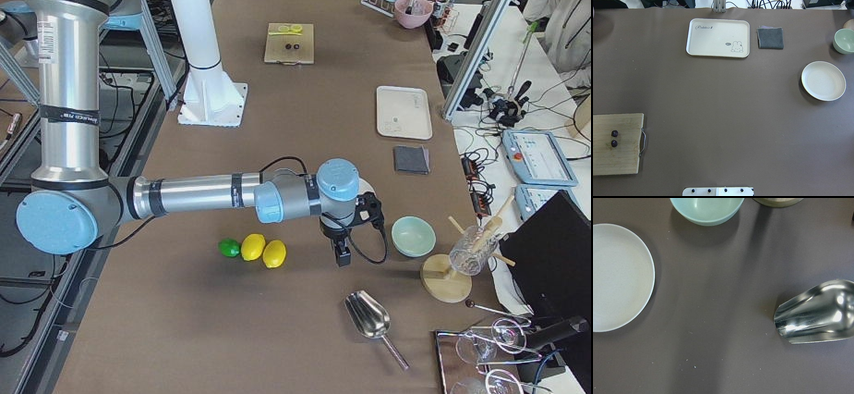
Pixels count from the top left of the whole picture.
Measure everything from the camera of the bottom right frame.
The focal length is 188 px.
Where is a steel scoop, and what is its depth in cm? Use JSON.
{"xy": [815, 312], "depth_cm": 33.0}
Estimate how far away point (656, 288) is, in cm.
36.4
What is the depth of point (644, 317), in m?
0.359
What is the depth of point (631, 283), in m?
0.364
